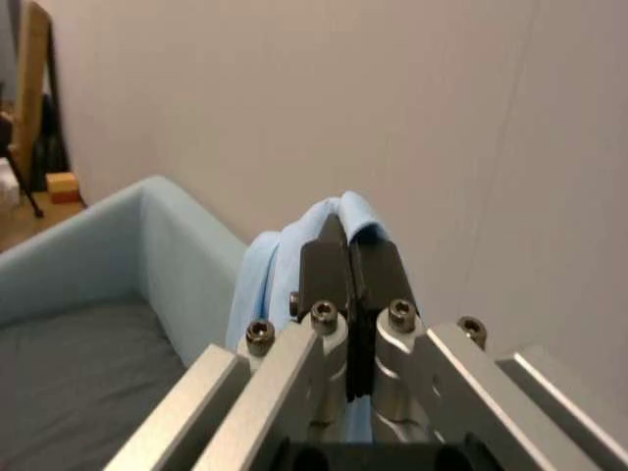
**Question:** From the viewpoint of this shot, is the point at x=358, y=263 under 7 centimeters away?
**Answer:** no

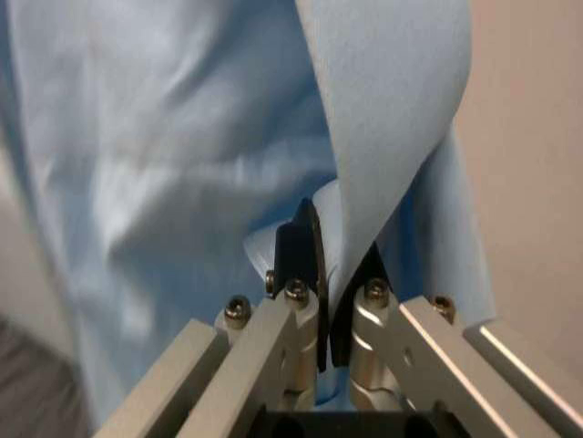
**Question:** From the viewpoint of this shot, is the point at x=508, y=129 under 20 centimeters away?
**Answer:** no

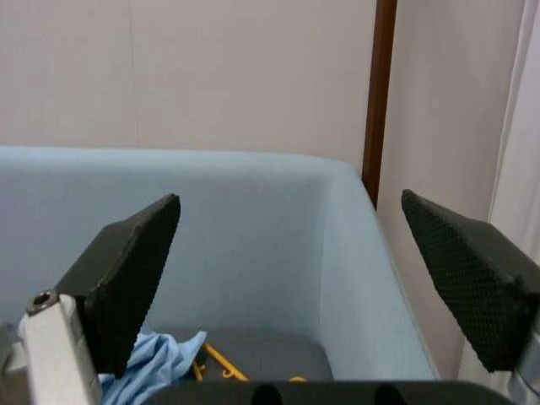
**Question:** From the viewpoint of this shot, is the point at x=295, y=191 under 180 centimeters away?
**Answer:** yes

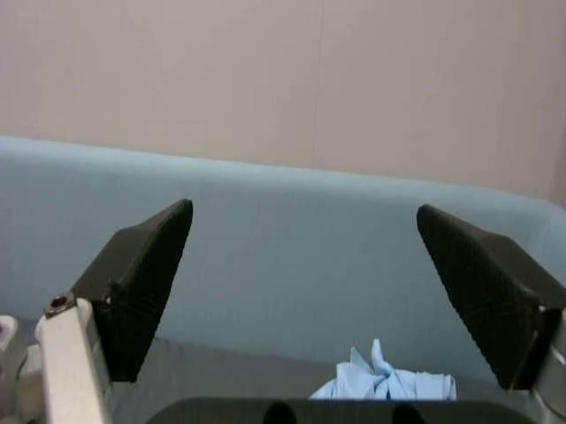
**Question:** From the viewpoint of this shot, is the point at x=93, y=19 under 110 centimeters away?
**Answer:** yes

